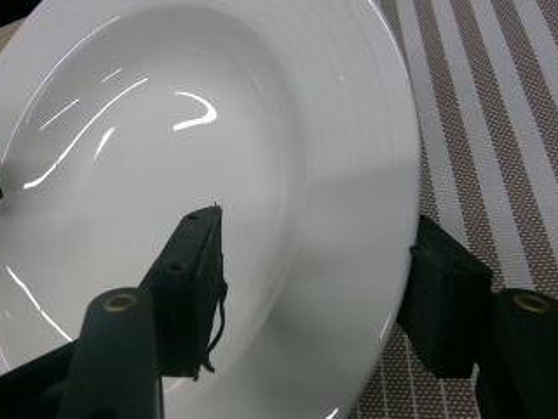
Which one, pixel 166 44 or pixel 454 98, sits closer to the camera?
pixel 166 44

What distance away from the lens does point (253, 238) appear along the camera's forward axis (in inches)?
4.22

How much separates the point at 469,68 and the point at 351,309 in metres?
0.212

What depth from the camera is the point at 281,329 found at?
0.281 ft

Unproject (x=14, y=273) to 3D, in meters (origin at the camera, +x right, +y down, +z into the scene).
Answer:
(-0.115, 0.028, 0.161)

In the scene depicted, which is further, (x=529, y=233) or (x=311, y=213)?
(x=529, y=233)

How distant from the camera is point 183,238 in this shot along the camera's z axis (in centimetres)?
8.3

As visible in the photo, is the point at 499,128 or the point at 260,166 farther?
the point at 499,128

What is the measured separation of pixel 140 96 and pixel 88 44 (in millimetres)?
33

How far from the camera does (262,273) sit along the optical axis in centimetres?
9.7

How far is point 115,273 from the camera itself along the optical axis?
0.501 feet

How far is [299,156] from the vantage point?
9.9 centimetres

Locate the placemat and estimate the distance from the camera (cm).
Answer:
(527, 131), 20.7 cm

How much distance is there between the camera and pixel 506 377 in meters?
0.064

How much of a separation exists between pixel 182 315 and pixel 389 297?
4.3 centimetres

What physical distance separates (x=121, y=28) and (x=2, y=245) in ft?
0.356

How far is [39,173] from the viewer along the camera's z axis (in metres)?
0.172

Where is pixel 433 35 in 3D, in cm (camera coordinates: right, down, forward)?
(10.3, -11.6, 25.6)
